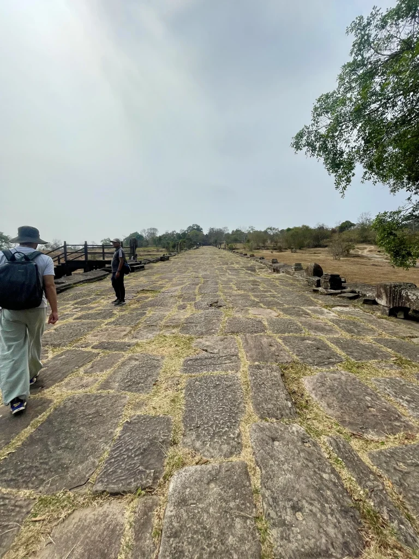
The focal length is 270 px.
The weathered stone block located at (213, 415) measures 0.49m across.
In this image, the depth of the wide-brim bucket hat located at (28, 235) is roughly 2.75m.
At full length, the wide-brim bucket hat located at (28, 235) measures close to 0.37m.
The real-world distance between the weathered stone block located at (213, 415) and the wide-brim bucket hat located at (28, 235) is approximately 2.55m.
